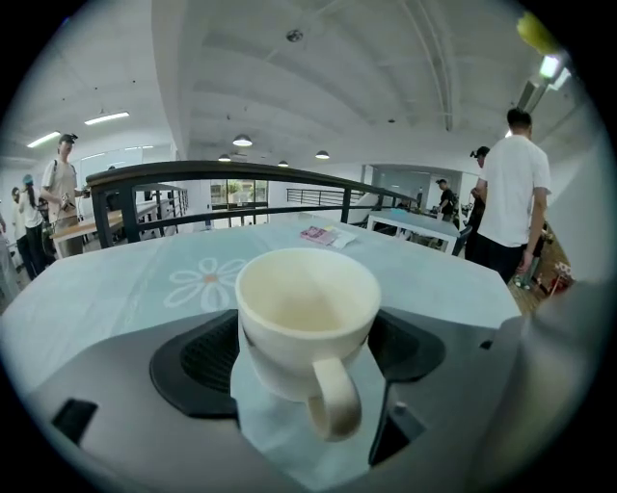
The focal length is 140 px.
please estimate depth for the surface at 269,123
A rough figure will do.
Looks like 397 cm.
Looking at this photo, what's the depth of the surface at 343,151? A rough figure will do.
The depth is 496 cm.
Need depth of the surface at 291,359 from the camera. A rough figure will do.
It's roughly 5 cm from the lens.
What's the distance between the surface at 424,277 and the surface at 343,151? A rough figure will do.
597 cm or so.
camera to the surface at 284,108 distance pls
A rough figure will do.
Depth: 327 cm.
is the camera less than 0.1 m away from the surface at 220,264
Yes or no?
No
